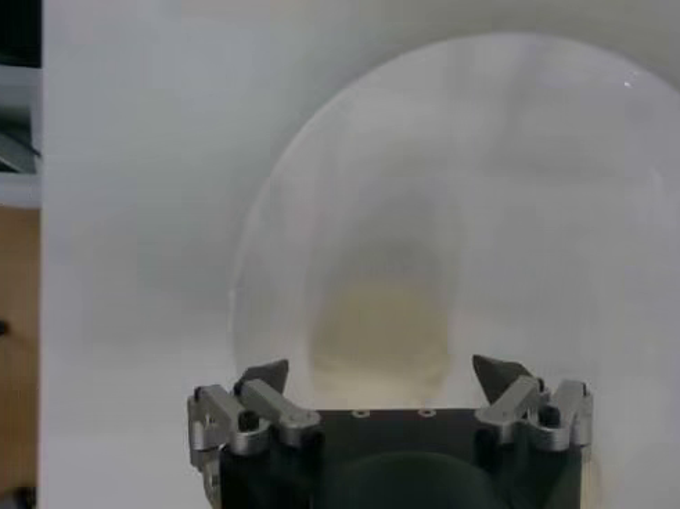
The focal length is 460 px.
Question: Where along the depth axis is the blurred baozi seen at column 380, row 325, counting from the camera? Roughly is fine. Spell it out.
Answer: Eleven inches

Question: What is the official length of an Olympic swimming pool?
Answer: 50 metres

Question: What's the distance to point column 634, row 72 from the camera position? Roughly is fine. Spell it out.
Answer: Ten inches

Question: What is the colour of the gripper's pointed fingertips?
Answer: The fingertips are dark grey.

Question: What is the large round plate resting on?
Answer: The plate is resting on a flat tabletop.

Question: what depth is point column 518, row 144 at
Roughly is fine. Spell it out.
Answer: Ten inches

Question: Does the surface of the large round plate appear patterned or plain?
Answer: Plain and smooth

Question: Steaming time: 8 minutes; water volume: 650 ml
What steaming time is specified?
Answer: The specified steaming time is 8 minutes.

